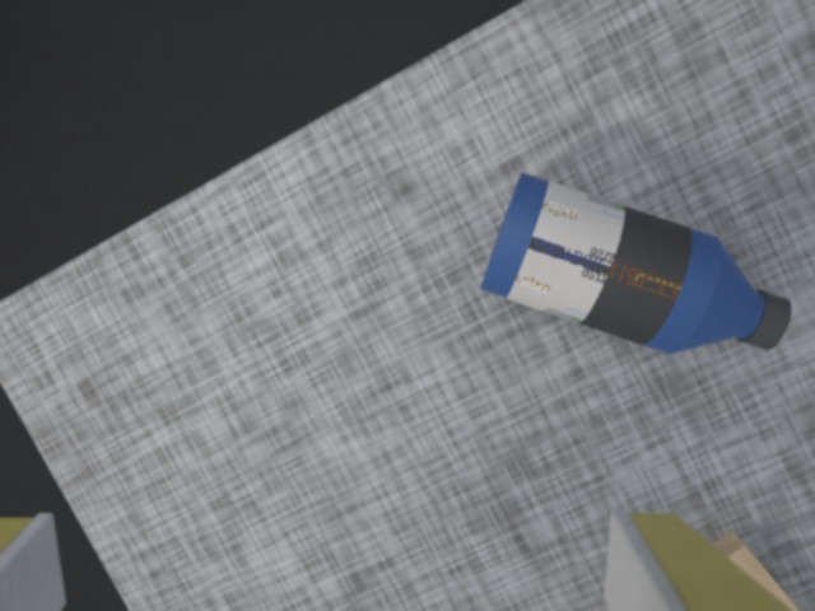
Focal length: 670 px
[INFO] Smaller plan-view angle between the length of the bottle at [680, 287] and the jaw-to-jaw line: 19°
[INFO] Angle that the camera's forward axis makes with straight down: 10°
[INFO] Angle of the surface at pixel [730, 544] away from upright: 0°
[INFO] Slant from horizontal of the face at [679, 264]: 23°
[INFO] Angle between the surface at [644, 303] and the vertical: 72°
